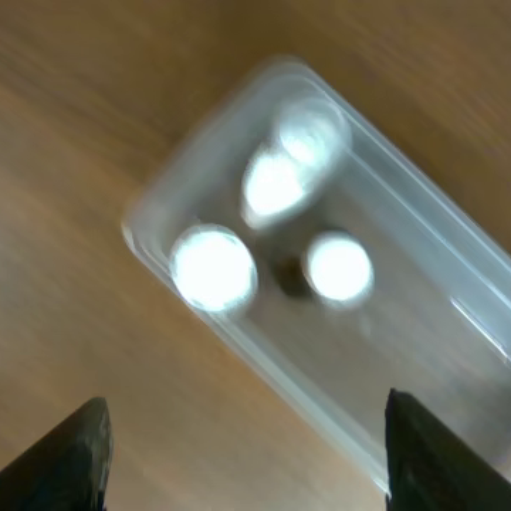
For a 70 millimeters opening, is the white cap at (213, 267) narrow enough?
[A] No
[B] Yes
[B]
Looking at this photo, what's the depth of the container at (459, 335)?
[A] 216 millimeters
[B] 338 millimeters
[B]
